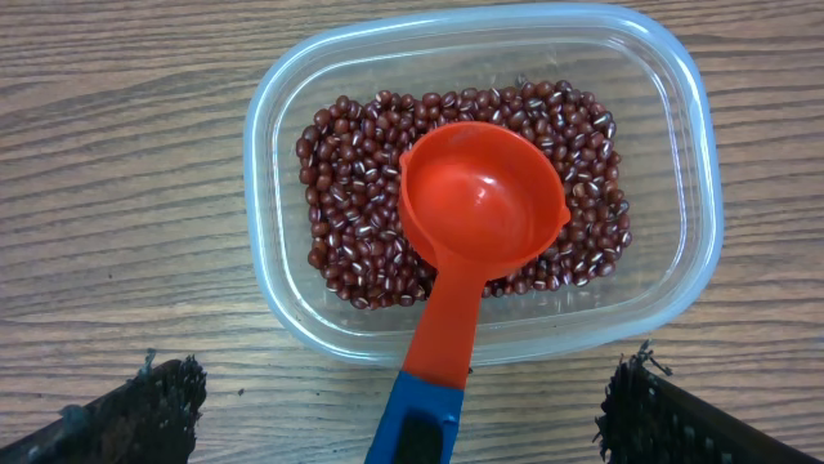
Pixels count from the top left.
1. Sighting down the gripper, is the orange scoop within 1.5cm of that line?
(A) Yes
(B) No
B
2. How far is the orange scoop from where the picture was taken?
(A) 34.7cm
(B) 17.5cm
B
3. Is the bowl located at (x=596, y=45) less than 7cm from where the fingers end?
(A) No
(B) Yes
A
